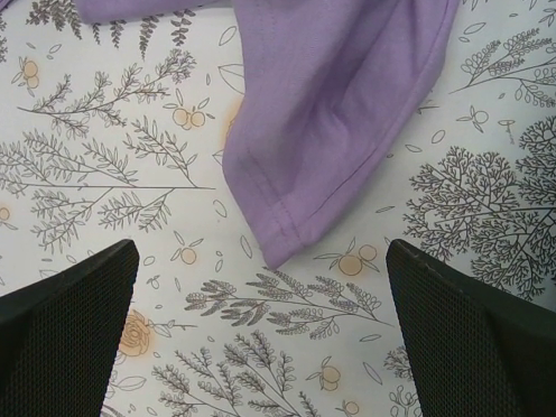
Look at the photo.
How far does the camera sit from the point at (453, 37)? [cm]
19.9 cm
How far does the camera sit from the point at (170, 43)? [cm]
23.3 cm
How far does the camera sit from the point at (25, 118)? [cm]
26.3 cm
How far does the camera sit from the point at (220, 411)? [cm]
25.4 cm
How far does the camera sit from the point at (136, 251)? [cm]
14.8 cm
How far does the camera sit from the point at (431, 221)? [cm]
21.1 cm
